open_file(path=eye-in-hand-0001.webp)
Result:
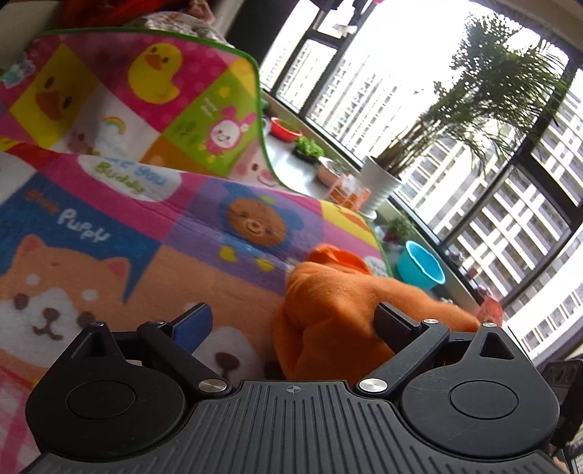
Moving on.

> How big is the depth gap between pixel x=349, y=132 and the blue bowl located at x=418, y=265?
approx. 0.93 meters
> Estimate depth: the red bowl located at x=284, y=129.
approx. 2.41 meters
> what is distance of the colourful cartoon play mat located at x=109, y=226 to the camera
approx. 0.23 meters
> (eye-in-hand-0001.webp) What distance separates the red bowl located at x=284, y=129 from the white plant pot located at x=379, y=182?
approx. 1.12 meters
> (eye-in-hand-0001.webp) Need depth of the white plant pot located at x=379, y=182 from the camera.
approx. 1.76 meters
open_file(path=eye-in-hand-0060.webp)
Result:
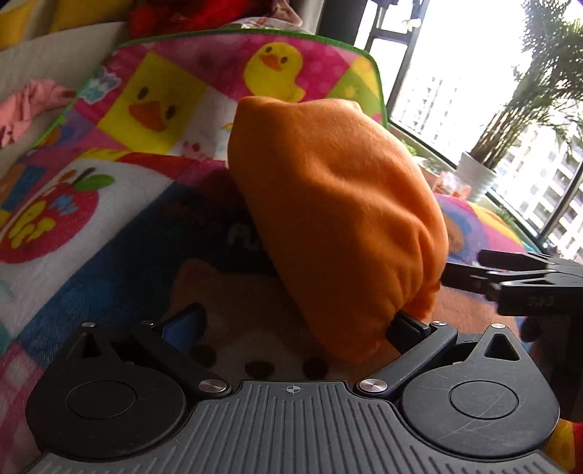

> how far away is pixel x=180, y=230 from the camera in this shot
approx. 0.20 meters
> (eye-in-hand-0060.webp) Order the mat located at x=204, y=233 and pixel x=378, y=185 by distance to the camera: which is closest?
pixel x=378, y=185
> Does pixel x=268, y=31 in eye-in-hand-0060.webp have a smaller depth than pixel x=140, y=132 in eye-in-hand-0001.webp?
yes
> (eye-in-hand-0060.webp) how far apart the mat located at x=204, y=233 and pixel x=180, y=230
approx. 0.02 meters
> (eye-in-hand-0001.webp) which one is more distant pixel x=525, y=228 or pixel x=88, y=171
pixel x=525, y=228
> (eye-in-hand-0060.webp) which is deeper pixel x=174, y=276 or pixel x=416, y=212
pixel x=174, y=276
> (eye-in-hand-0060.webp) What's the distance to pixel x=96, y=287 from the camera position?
approx. 0.14 meters
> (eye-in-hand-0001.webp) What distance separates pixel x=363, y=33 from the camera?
approx. 2.08 meters
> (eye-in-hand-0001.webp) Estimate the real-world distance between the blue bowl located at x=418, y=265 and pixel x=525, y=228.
approx. 0.95 meters
